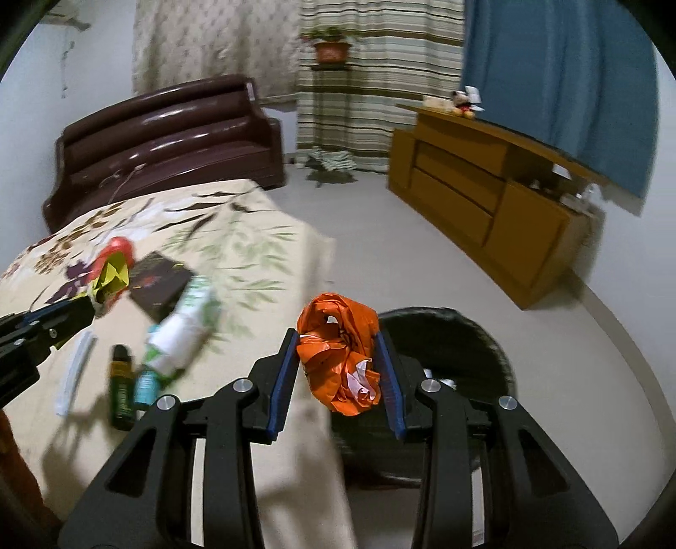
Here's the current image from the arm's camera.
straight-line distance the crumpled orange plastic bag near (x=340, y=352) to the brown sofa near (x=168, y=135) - 93 in
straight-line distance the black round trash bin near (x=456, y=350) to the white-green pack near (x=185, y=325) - 14 in
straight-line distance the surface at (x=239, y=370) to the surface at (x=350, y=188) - 76 in
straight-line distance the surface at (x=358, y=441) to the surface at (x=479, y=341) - 8 in
